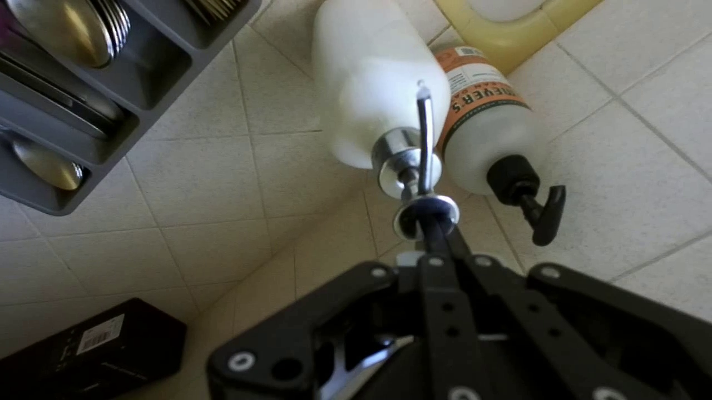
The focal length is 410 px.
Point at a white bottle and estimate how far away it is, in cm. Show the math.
Pixel: (374, 60)
Opposite edges: (317, 89), (441, 69)
Apparent span = √((441 - 317)² + (89 - 69)²) = 126 px
Physical span ≈ 6.5 cm
Distance from the camera = focal length × physical span / apparent span = 410 × 6.5 / 126 = 21.2 cm
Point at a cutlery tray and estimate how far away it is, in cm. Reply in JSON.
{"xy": [184, 35], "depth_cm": 25.6}
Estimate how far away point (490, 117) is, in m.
0.253
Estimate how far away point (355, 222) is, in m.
0.403
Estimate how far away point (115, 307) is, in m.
0.488
